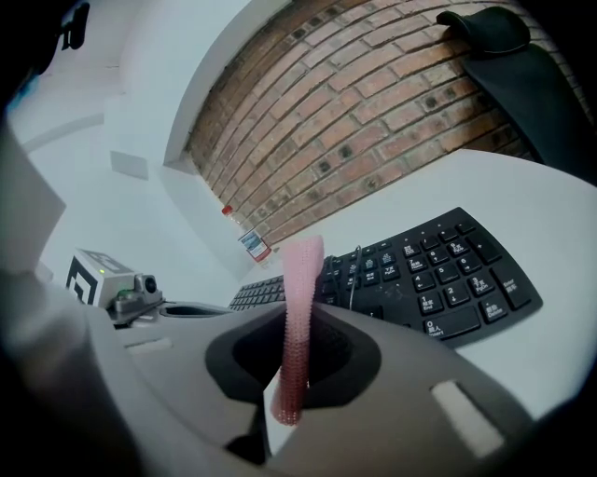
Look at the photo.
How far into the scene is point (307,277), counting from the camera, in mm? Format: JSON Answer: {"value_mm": 93}
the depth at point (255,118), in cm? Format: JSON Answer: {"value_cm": 40.1}
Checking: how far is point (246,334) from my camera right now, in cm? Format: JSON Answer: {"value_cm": 5.5}
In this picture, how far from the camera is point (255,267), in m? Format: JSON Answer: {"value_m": 0.543}
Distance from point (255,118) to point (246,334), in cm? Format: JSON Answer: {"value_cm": 58.4}
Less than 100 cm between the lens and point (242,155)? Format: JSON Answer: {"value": true}
